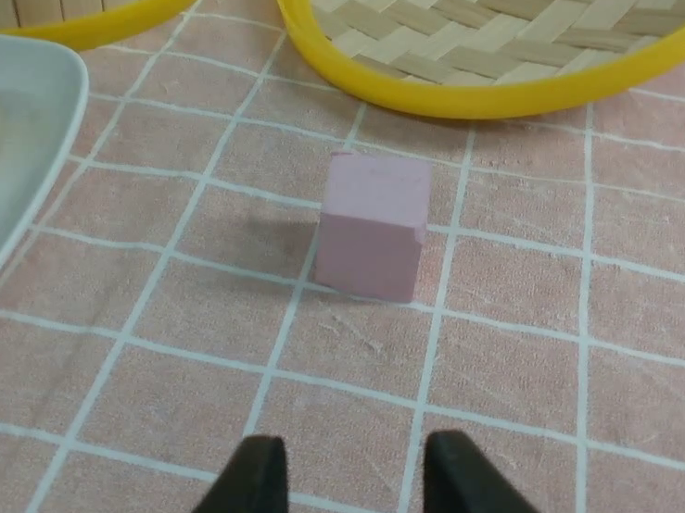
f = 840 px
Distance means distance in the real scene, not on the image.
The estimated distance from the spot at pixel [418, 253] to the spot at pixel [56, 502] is 0.128 meters.
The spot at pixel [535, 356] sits 0.270 meters from the camera.
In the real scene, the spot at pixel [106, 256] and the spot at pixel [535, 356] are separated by 0.148 meters, point to point.
